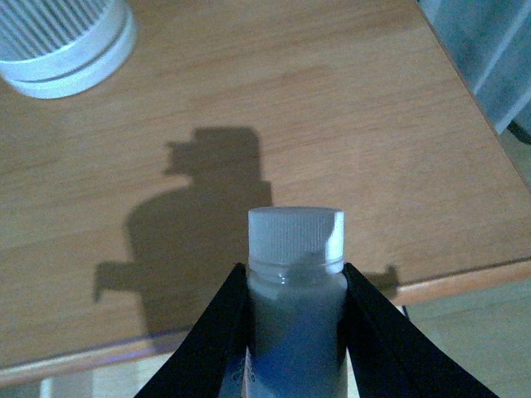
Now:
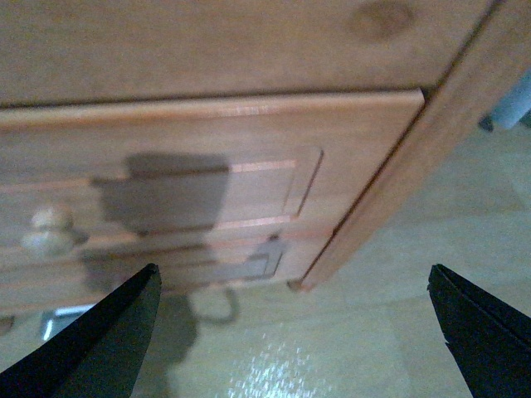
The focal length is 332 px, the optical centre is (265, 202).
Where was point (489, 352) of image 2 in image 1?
on the gripper
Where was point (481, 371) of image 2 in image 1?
on the gripper
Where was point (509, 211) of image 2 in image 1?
out of view
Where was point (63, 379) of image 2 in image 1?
on the gripper
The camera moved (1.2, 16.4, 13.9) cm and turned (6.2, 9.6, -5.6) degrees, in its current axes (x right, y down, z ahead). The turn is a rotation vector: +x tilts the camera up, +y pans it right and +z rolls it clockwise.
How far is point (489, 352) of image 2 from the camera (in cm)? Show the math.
Match in image 1: it moves with the camera, so can't triangulate
Depth by eye ≈ 7.7 cm
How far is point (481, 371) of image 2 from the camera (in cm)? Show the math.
Match in image 1: it moves with the camera, so can't triangulate
Depth by eye ≈ 8.0 cm
